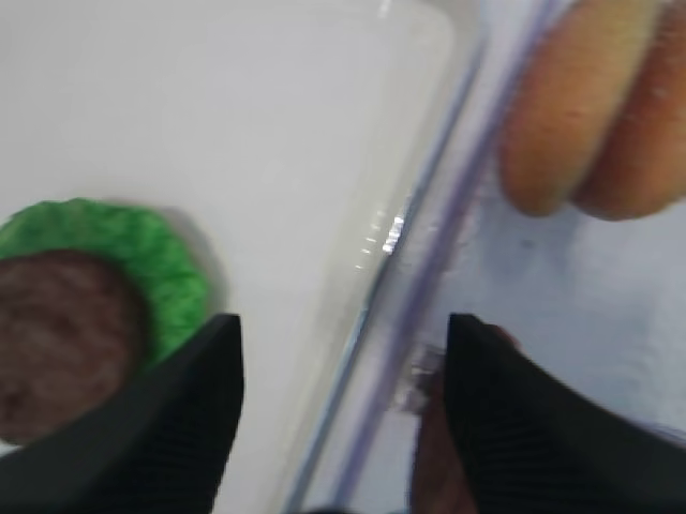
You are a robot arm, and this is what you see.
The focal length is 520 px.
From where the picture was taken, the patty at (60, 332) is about 9.2 inches away.
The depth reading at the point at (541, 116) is 7.1 inches.
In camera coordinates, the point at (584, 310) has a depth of 10.6 inches.
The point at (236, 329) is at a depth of 4.4 inches.
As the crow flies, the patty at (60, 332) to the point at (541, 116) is 8.6 inches.
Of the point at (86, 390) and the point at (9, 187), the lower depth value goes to the point at (86, 390).
